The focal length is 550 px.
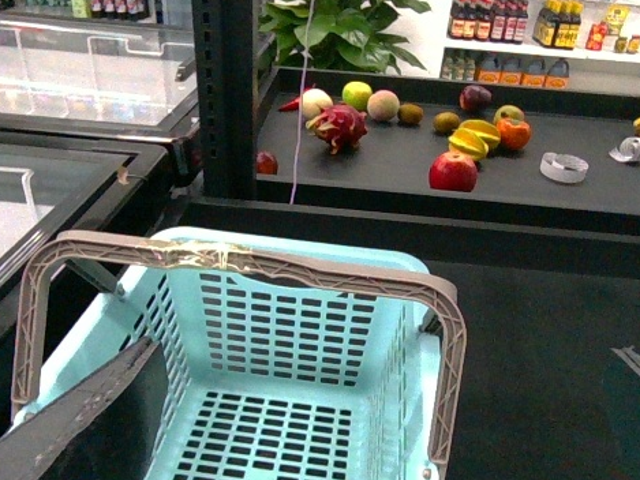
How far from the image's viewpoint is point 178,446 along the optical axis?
577 mm

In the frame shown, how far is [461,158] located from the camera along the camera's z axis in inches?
43.77

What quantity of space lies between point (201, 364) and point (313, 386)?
0.14 metres

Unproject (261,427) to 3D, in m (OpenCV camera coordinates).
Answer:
(-0.066, 0.212, 0.608)

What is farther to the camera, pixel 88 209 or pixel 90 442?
pixel 88 209

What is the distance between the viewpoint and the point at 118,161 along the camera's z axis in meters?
0.83

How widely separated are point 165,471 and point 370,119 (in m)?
1.16

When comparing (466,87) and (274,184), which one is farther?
(466,87)

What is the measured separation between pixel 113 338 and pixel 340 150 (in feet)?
3.06

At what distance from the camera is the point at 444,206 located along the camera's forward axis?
3.281 feet

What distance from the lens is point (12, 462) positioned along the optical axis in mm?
68

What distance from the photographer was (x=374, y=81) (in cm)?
161.8

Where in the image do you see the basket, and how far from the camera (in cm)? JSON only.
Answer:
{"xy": [264, 457], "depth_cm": 57.3}

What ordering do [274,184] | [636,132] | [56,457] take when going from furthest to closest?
1. [636,132]
2. [274,184]
3. [56,457]

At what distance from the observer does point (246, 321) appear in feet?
2.02

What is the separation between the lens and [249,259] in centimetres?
33.2

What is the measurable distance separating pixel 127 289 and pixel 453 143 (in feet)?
3.23

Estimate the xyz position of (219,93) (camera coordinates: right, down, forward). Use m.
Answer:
(-0.153, -0.222, 0.838)
